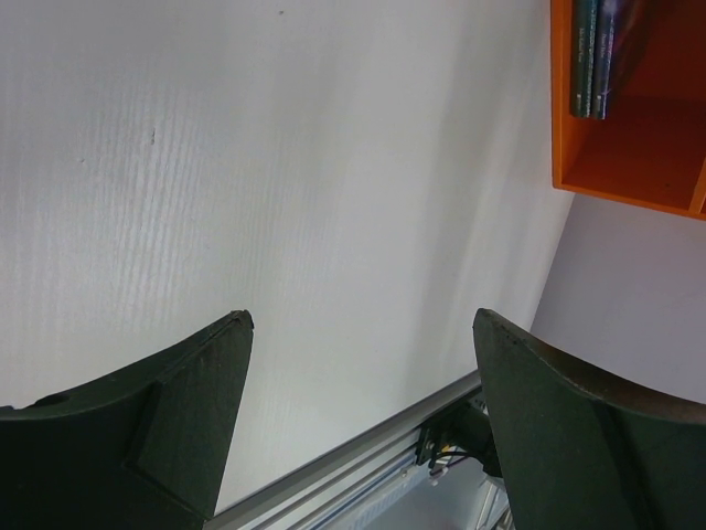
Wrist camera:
(1) camera to the spot at pixel 384,69 distance pls
Measure in centimeters.
Solution: around 31 centimetres
(2) What's the distance from my viewpoint to the spot at pixel 363,498, in centimeters?
Solution: around 51 centimetres
(3) In this picture, how far from the camera is the spot at pixel 472,198, in centimeters?
Solution: around 48 centimetres
(4) the depth at the spot at pixel 356,390, in centimeters?
Solution: around 43 centimetres
(5) Estimate the distance between the camera and the spot at pixel 484,436. Measure in centimeters.
Solution: around 61 centimetres
(6) Identify the one closer to the camera: the spot at pixel 440,266 or the spot at pixel 241,377.
Solution: the spot at pixel 241,377
(7) Judging from the image, how far is the spot at pixel 384,69 from the spot at pixel 440,266, in centimeters?
Solution: around 23 centimetres
